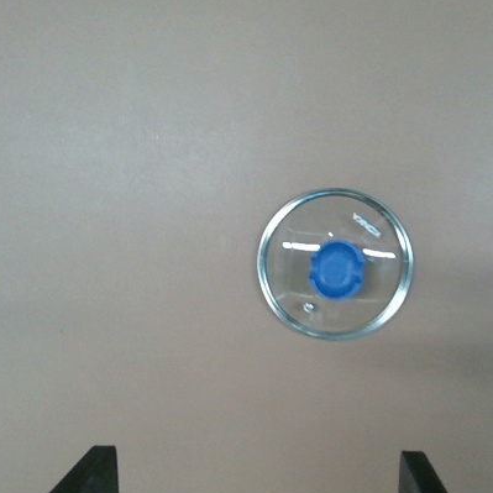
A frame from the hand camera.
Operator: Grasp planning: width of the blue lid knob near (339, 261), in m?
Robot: About 0.054 m, judging by the image.
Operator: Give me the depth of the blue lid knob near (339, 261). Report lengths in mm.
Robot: Depth: 494 mm.
